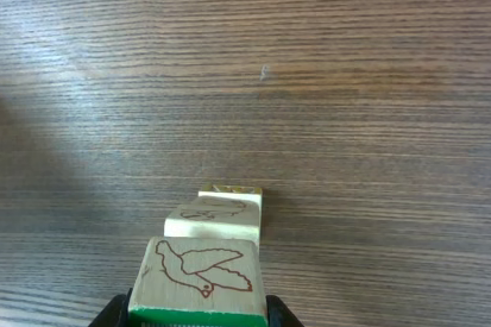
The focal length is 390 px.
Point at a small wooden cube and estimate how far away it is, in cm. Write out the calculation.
Location: (197, 309)
Edges: (128, 312), (266, 312)
Apparent span = 266 - 128 = 138 px
Real span ≈ 2.9 cm
Depth = focal length * real span / apparent span = 390 * 2.9 / 138 = 8.2 cm
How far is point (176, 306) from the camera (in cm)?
8.1
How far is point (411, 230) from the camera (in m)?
0.197
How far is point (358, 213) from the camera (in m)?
0.200
